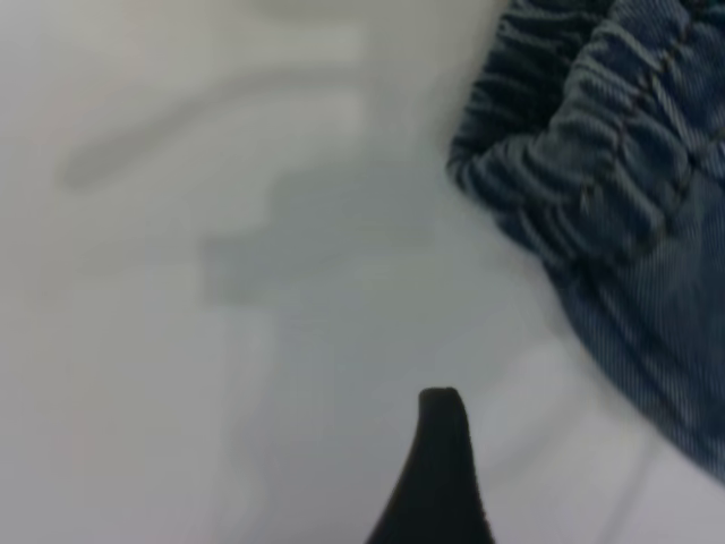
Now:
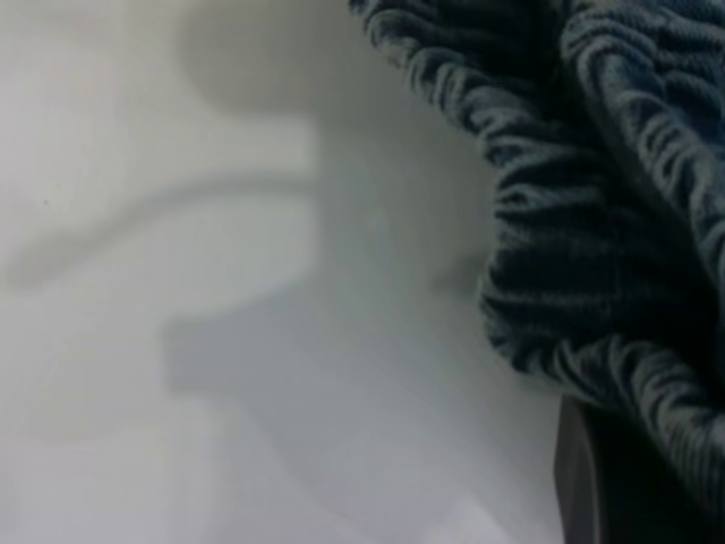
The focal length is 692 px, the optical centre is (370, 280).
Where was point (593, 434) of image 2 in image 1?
on the gripper
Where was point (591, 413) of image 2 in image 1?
on the gripper
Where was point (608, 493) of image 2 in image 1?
on the gripper
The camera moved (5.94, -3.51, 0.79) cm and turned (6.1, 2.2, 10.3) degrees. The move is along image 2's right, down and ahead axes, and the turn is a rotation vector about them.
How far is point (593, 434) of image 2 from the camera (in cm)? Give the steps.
Same point in image 1: it moves with the camera, so can't triangulate
Depth by eye ≈ 10.7 cm
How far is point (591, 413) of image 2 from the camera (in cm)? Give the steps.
Same point in image 1: it moves with the camera, so can't triangulate
Depth by eye ≈ 11.5 cm
